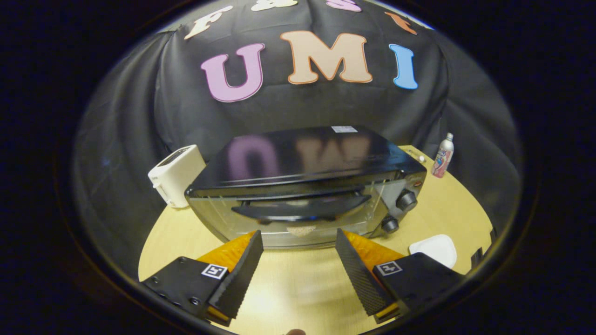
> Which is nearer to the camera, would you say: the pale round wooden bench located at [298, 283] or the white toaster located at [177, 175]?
pale round wooden bench
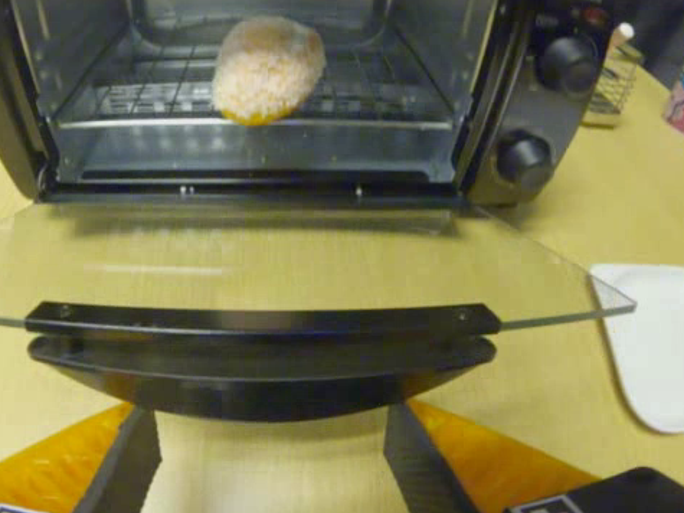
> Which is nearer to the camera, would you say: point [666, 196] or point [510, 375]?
point [510, 375]
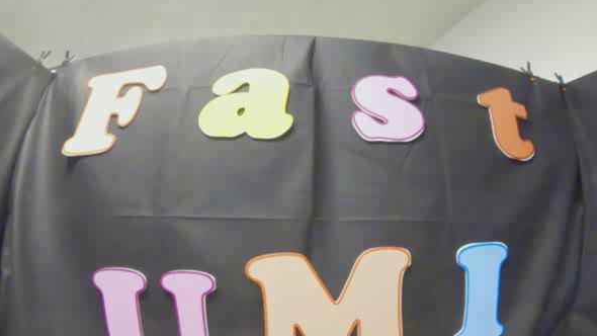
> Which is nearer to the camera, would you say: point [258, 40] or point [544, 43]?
point [258, 40]
